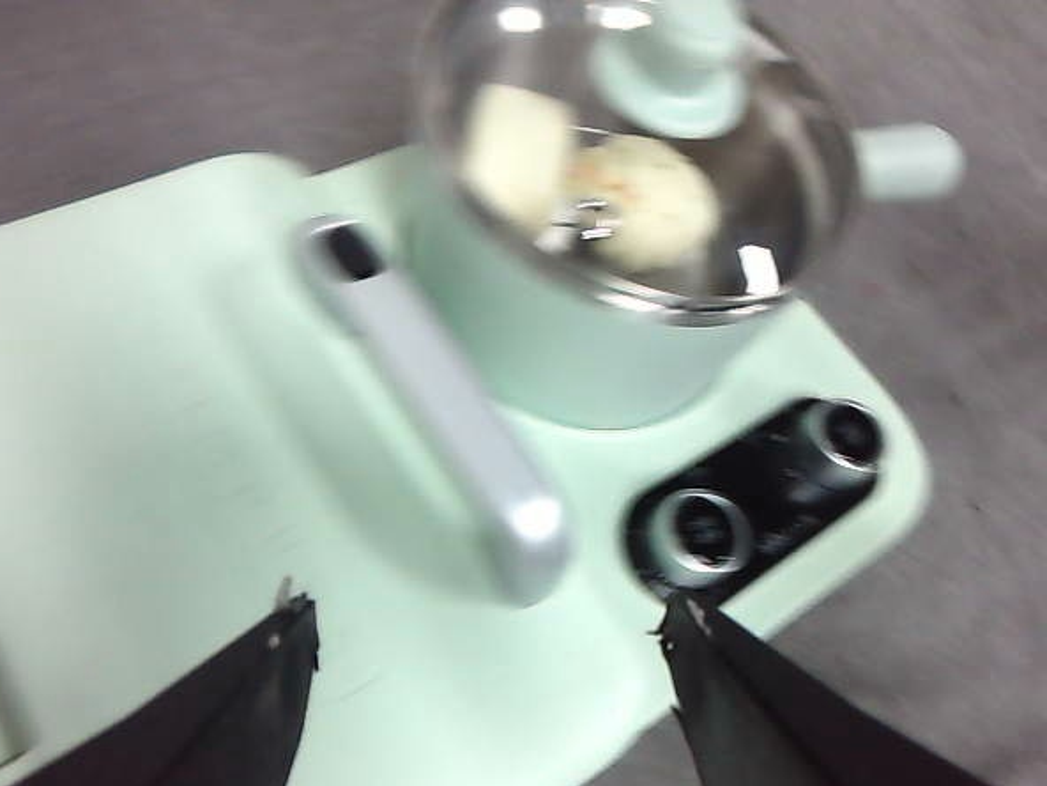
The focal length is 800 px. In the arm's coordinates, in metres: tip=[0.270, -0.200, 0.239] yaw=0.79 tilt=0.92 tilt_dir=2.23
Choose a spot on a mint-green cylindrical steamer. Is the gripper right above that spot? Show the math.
Mint-green cylindrical steamer: pixel (635, 177)
Spot straight below the gripper: (424, 761)
Error right in the image ≈ 0.065 m
Error up in the image ≈ 0.196 m
Image right, in the arm's axes = (cos(yaw), sin(yaw)) = (cos(0.79), sin(0.79)) = (0.704, 0.710)
Image up, in the arm's axes = (-sin(yaw), cos(yaw)) = (-0.710, 0.704)
Move = error right × image right + error up × image up = 0.065 × (0.704, 0.710) + 0.196 × (-0.710, 0.704) = (-0.093, 0.184) m
Goal = tip + move = (0.270, -0.200) + (-0.093, 0.184) = (0.177, -0.016) m
Length of the move = √((-0.093)² + 0.184²) = 0.206 m
Lined up (within 0.02 m)? 0.206 ≥ 0.02, so no
